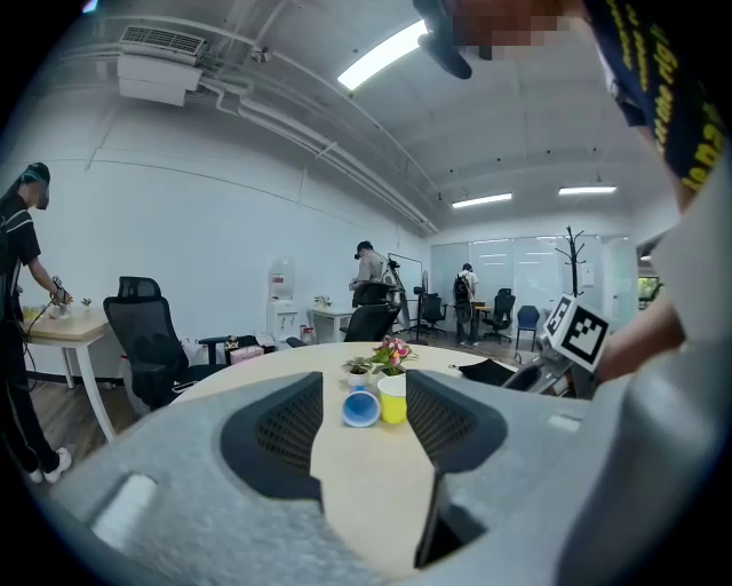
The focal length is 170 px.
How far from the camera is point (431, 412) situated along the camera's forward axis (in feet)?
0.24

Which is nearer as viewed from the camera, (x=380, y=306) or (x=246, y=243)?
(x=380, y=306)

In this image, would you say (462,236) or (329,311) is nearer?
(329,311)

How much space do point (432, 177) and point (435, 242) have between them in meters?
1.73

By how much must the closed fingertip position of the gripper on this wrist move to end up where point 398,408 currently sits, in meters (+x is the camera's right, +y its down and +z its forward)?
(0.057, 0.177, 0.177)

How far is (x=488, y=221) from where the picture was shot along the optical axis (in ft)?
11.94

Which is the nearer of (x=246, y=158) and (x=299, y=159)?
(x=246, y=158)

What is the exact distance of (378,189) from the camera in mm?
2661

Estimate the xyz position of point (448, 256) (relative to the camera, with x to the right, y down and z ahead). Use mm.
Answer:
(2272, -829, 4338)

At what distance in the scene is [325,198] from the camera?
7.951ft

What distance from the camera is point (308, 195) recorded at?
7.224 ft

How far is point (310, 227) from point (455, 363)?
2.29 m

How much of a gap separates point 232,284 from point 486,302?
476.8 cm

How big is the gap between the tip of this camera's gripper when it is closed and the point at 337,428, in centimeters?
27.5

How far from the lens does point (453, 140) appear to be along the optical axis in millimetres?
2349

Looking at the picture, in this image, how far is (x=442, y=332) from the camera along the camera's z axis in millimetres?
4087

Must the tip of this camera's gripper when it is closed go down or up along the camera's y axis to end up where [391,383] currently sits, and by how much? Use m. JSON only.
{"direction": "down", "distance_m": 0.147}

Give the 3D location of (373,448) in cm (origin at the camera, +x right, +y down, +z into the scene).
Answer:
(1.5, 27.0, 22.8)

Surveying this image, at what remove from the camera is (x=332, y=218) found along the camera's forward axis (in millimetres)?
2527

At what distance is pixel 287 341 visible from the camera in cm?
108.9

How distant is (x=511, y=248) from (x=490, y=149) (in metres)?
2.25

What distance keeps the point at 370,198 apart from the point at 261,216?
216.7cm

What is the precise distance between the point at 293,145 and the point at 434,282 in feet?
14.36

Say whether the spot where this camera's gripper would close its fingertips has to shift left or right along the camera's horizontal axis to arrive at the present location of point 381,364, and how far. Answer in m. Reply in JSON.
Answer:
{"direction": "right", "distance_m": 0.033}

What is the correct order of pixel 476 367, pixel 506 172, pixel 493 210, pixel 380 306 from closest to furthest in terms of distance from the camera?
pixel 476 367
pixel 380 306
pixel 506 172
pixel 493 210

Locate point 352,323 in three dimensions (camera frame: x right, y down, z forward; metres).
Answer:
(-0.059, 0.181, 0.858)

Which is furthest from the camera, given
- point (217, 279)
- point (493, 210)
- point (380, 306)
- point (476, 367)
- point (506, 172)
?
point (493, 210)
